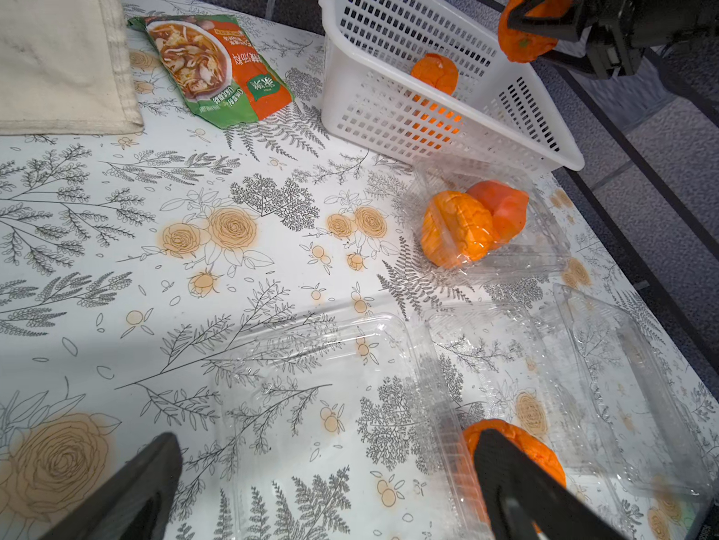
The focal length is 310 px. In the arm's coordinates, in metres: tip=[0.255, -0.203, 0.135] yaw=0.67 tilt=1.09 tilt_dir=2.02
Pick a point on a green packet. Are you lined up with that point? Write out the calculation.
Green packet: at (231, 87)
Where the gripper would land if lowered straight down: (248, 462)
Gap right in the image ~ -0.066 m
Gap up in the image ~ 0.318 m
Image right, in the arm's axes = (cos(yaw), sin(yaw)) = (cos(0.67), sin(0.67)) = (0.784, 0.621)
Image up, in the arm's axes = (-sin(yaw), cos(yaw)) = (-0.621, 0.784)
Move = gap right * image right + gap up * image up = -0.066 * (0.784, 0.621) + 0.318 * (-0.621, 0.784) = (-0.249, 0.208) m
New position = tip + move = (0.255, -0.203) + (-0.249, 0.208) = (0.006, 0.005) m
Length of the move = sqrt((-0.249)**2 + 0.208**2) = 0.324 m
Lined up (within 0.02 m)? 0.324 >= 0.02, so no
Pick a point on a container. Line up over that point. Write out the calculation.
Container: at (370, 116)
Where the gripper would land if lowered straight down: (248, 462)
Gap right in the image ~ 0.080 m
Gap up in the image ~ 0.305 m
Image right, in the arm's axes = (cos(yaw), sin(yaw)) = (cos(0.67), sin(0.67)) = (0.784, 0.621)
Image up, in the arm's axes = (-sin(yaw), cos(yaw)) = (-0.621, 0.784)
Move = gap right * image right + gap up * image up = 0.080 * (0.784, 0.621) + 0.305 * (-0.621, 0.784) = (-0.127, 0.289) m
New position = tip + move = (0.255, -0.203) + (-0.127, 0.289) = (0.128, 0.086) m
Length of the move = sqrt((-0.127)**2 + 0.289**2) = 0.316 m
Lined up already (within 0.02 m)? 0.316 >= 0.02, so no
